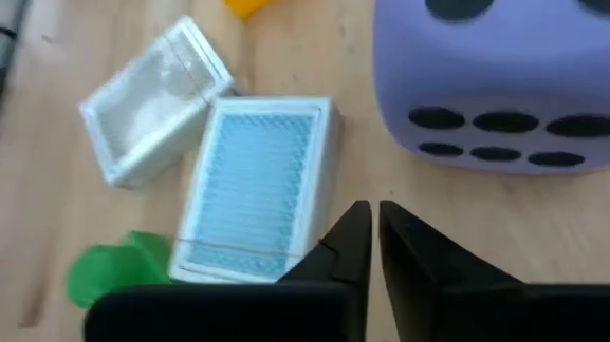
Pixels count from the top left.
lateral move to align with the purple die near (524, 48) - right by 3.1 centimetres
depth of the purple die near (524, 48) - 7.6 centimetres
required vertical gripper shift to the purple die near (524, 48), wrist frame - up by 5.2 centimetres
